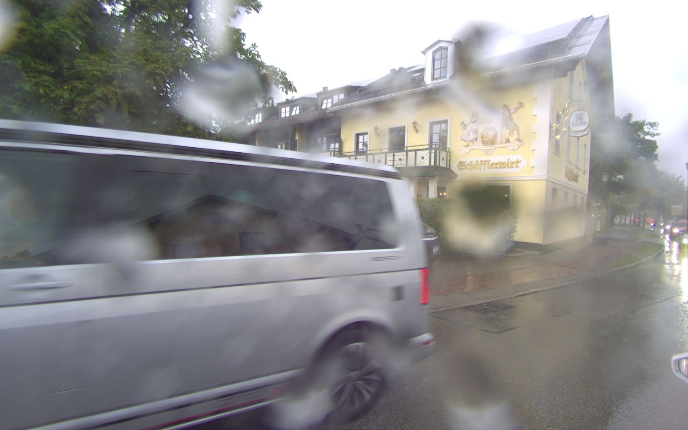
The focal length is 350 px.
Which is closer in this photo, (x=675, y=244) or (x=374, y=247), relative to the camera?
(x=374, y=247)

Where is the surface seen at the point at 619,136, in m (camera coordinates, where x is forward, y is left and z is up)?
(25.32, -19.61, 5.60)

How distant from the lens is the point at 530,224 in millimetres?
13863

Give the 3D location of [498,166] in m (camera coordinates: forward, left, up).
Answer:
(14.59, -6.28, 2.03)

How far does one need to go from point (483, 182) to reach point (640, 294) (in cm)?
835

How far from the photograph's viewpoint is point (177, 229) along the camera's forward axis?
2.10 meters

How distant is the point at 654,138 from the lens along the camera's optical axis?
25.1m

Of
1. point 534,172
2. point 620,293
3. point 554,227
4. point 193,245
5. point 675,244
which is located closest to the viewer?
point 193,245

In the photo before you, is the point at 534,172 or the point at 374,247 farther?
the point at 534,172

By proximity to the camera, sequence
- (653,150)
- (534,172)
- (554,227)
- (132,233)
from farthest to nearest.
(653,150), (554,227), (534,172), (132,233)

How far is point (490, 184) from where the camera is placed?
1492 centimetres

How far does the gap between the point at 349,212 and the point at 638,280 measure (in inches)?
376

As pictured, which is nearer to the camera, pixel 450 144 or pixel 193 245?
pixel 193 245

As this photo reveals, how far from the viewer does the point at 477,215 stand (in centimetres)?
1307

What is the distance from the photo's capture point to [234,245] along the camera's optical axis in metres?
2.19

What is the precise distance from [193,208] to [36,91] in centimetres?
529

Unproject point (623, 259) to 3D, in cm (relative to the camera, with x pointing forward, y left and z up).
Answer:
(1243, -975, -141)

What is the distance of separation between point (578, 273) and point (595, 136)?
2123 cm

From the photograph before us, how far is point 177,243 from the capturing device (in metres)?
2.09

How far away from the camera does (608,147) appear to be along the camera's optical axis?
25.2 metres

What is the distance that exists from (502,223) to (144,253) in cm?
1296

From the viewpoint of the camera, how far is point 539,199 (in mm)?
13645

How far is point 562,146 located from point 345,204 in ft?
55.4
